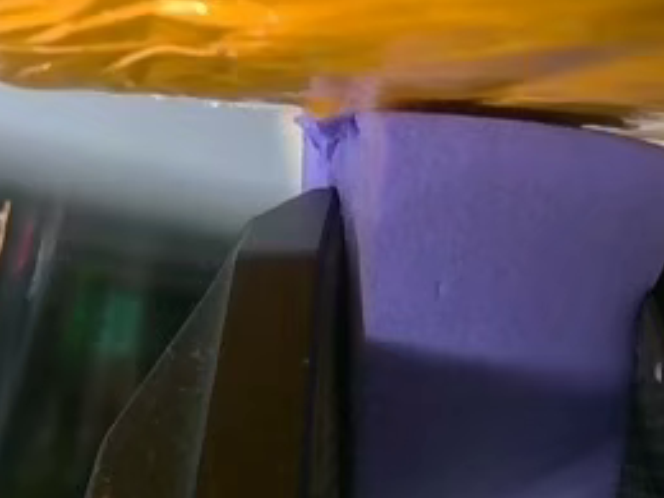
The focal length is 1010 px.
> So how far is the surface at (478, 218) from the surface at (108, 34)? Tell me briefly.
roughly 2.8 centimetres
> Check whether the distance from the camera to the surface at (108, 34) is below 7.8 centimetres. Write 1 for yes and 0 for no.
1
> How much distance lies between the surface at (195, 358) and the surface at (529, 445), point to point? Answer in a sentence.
It comes to 2.7 centimetres.
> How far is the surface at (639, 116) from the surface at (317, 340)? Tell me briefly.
Straight line: 2.7 centimetres.
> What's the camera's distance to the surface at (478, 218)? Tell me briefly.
Around 7.1 centimetres.
